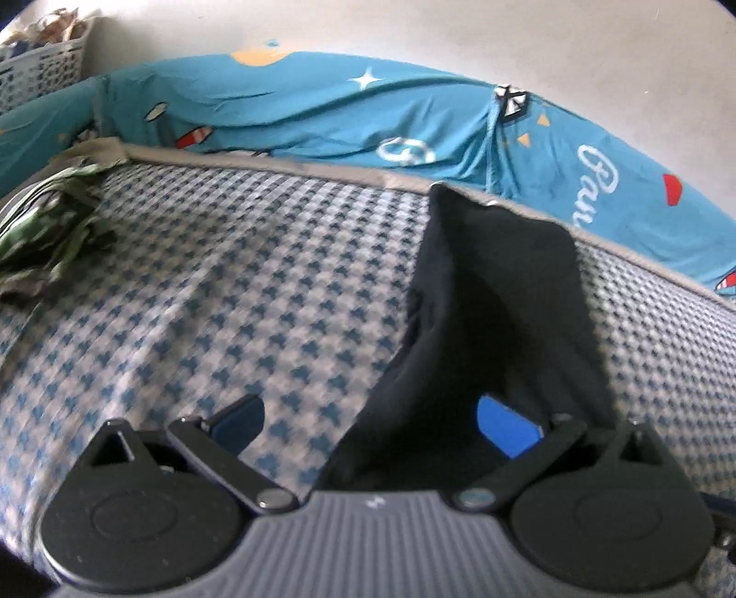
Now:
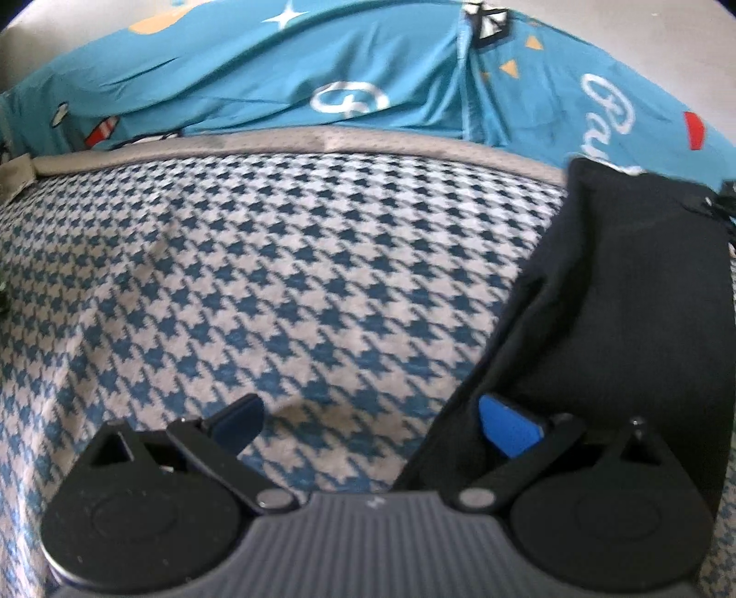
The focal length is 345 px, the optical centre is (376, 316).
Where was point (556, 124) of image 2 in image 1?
[556, 184]
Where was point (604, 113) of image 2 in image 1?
[594, 176]
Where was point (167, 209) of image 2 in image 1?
[271, 205]
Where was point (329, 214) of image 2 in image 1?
[394, 228]
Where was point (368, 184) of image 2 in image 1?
[419, 214]
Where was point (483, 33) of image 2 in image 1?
[507, 112]
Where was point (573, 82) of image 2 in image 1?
[571, 151]
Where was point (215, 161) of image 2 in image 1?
[301, 181]
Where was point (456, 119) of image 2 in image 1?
[481, 175]
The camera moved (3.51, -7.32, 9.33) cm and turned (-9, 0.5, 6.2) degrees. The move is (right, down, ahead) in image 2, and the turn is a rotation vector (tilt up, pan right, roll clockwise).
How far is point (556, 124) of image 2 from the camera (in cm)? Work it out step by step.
Same point in image 1: (556, 184)
Lens distortion: too large to triangulate
Depth ≈ 28.5 cm
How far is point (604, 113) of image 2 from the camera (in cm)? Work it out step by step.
Same point in image 1: (594, 176)
Lens distortion: too large to triangulate
Depth ≈ 26.7 cm
